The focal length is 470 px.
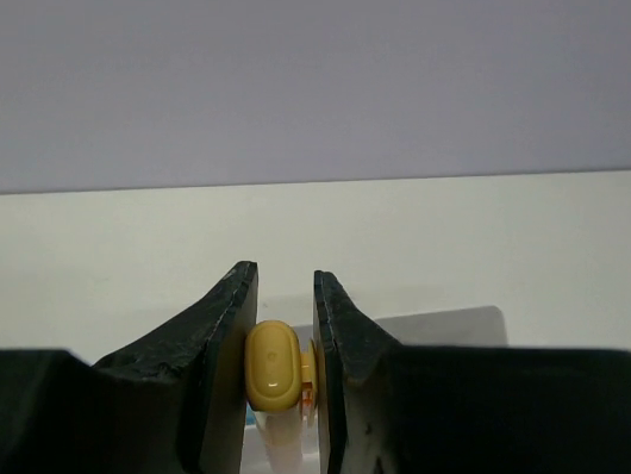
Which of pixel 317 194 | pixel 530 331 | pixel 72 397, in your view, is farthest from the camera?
pixel 317 194

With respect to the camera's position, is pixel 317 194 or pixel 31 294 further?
pixel 317 194

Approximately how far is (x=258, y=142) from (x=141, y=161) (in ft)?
0.390

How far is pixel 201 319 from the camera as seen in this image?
0.099 m

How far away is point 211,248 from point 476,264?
0.895ft

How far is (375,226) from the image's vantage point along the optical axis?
1.644ft

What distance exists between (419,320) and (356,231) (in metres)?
0.206

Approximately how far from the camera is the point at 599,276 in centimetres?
50.5

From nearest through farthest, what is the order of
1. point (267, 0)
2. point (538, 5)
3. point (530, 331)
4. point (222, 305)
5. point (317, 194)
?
point (222, 305) → point (267, 0) → point (538, 5) → point (530, 331) → point (317, 194)

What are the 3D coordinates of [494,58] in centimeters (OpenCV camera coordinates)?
(16.6, -16.5, 43.1)

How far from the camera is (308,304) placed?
436mm

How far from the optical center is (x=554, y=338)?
0.452 meters

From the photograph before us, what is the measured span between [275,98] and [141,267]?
0.200 m

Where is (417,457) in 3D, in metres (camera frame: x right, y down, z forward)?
(0.007, 0.016, 0.035)

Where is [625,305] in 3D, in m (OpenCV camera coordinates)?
(0.320, 0.071, 0.487)

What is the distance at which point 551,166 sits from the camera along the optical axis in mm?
588

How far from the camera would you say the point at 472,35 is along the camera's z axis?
404mm

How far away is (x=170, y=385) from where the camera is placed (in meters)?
0.061

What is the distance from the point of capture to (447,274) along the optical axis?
18.84 inches

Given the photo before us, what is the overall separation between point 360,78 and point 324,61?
0.131ft

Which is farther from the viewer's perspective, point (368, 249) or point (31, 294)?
point (368, 249)

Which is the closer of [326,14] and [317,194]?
[326,14]

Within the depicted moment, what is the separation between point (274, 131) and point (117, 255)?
0.627ft
